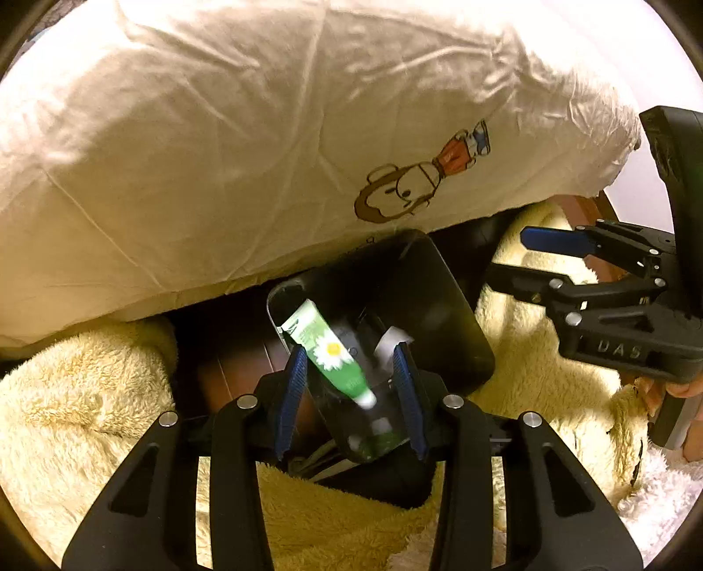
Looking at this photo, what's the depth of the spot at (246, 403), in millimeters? 75mm
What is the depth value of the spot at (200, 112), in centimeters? 8.0cm
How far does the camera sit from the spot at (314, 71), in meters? 0.086m
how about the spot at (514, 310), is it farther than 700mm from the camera no
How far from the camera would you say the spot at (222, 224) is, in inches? 5.8in
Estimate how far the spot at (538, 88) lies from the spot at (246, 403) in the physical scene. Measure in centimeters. 24.6cm
